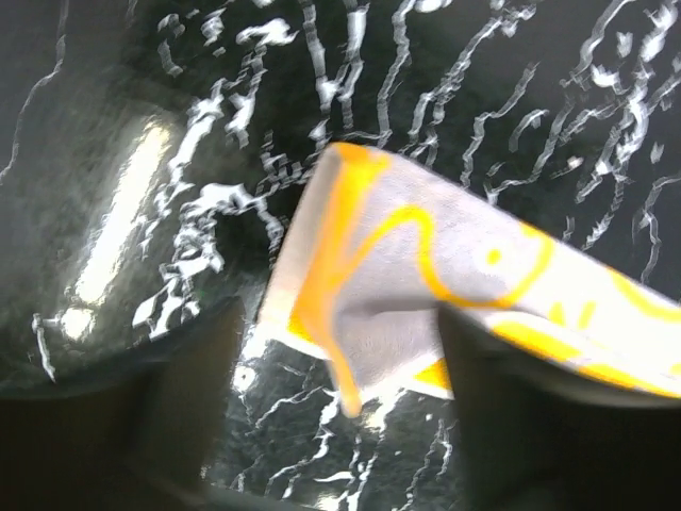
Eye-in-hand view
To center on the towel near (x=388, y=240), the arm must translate right.
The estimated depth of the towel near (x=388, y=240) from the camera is 21 centimeters.
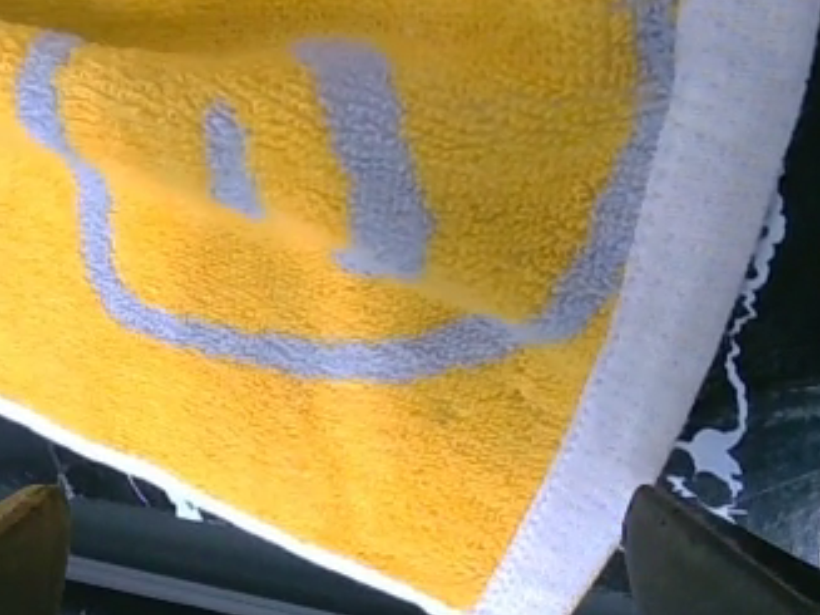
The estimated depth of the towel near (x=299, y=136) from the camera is 14 centimeters.
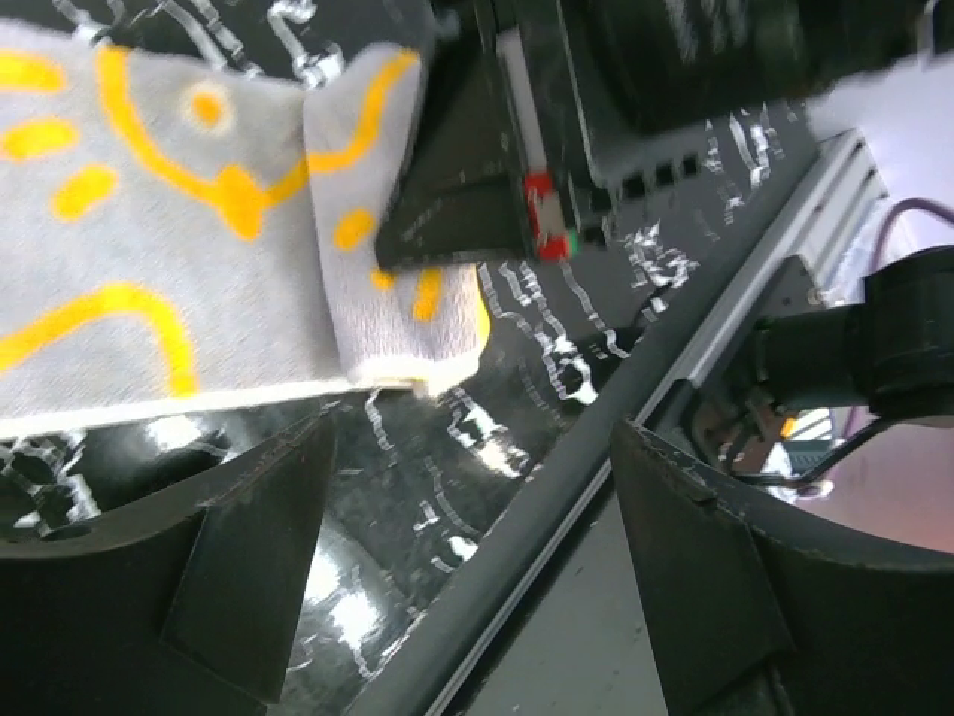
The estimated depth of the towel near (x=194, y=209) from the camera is 20 centimeters.
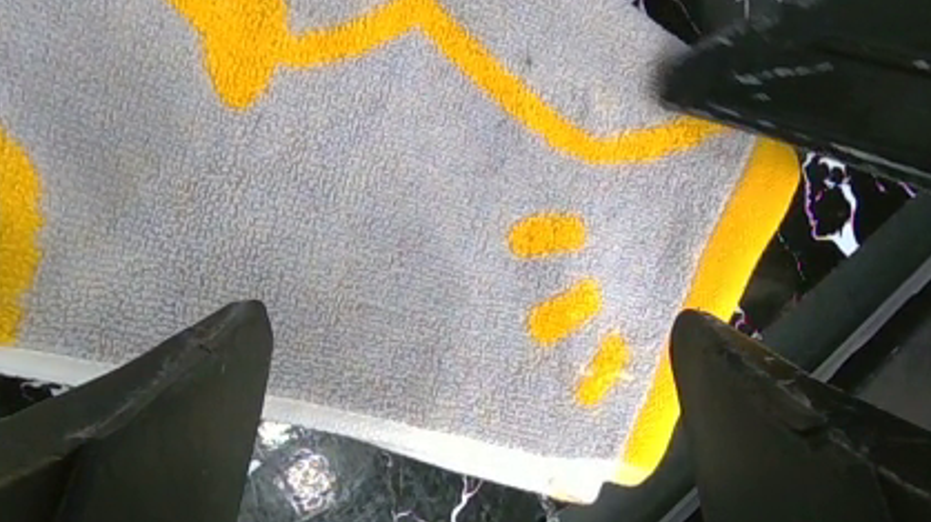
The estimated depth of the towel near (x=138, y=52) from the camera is 16 centimeters.
